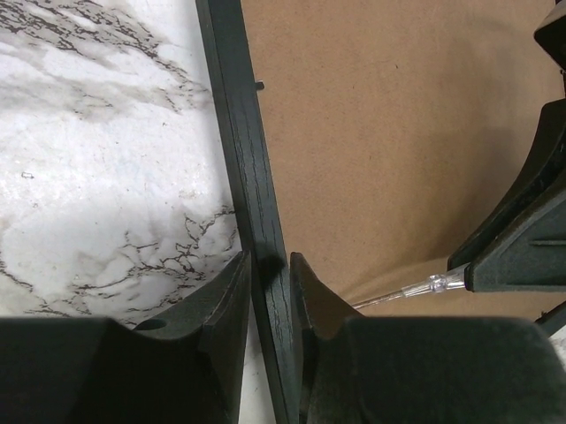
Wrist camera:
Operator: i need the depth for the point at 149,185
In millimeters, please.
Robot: 143
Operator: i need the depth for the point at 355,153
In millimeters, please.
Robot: 184
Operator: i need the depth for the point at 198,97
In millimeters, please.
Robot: 154
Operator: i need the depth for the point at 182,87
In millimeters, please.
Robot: 151
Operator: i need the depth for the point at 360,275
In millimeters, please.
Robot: 185
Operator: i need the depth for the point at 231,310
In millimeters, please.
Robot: 96
